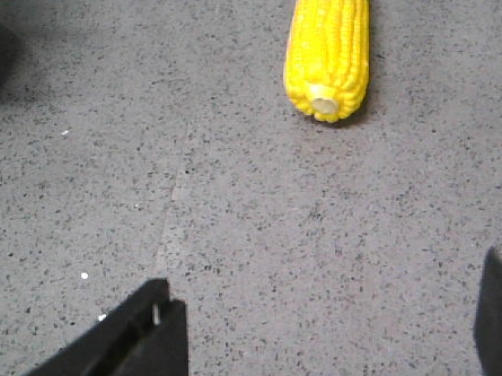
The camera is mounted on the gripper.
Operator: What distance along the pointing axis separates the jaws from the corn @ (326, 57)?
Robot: Around 22.8 cm forward.
